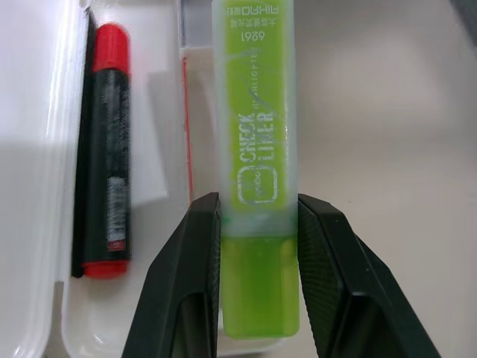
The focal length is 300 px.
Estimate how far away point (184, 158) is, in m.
0.14
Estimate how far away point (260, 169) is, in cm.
8.6
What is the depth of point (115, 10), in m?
0.15
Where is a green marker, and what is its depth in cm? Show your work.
Pixel: (254, 42)
Opposite edges: (221, 169), (295, 167)
Span in pixels = √((295 − 221)² + (169 − 167)²) = 74 px
Actual span ≈ 2.2 cm
Distance from the camera = focal length × actual span ÷ span in pixels = 300 × 2.2 ÷ 74 = 8.9 cm
